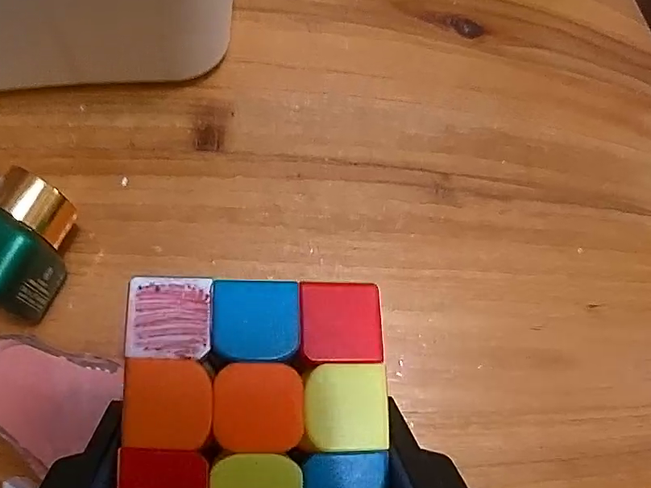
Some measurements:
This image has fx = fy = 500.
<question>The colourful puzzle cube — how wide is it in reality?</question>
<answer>18 millimeters</answer>
